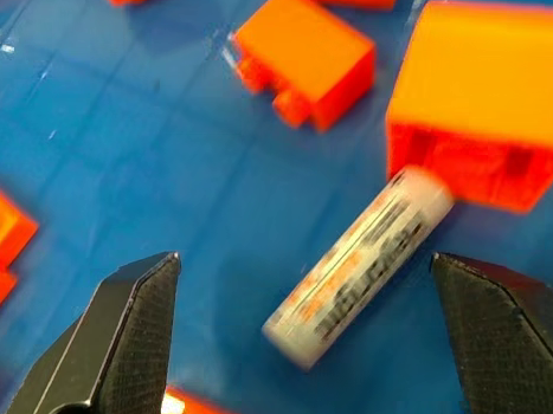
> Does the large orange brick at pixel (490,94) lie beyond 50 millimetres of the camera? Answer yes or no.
Yes
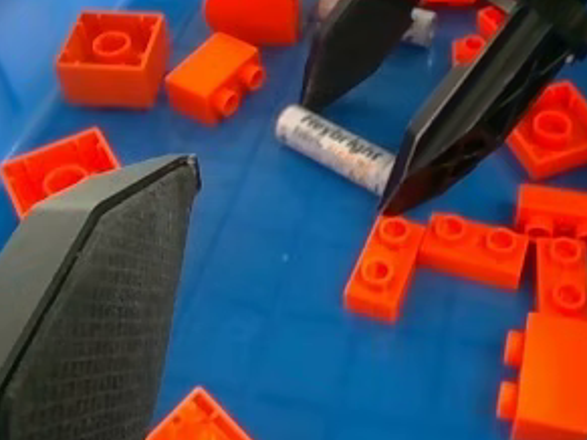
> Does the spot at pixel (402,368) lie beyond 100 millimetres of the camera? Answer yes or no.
Yes
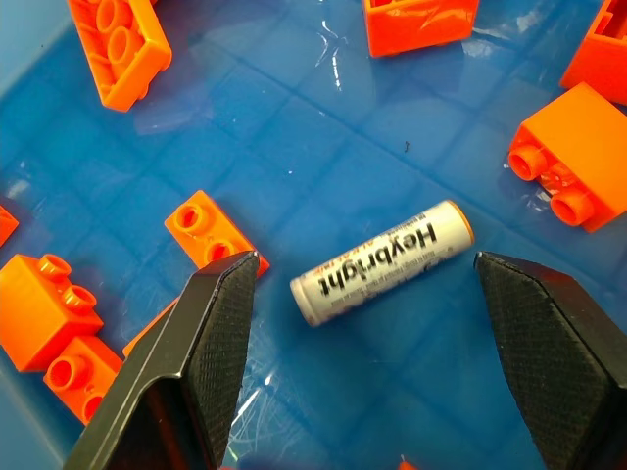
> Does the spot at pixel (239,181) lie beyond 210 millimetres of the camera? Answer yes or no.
No
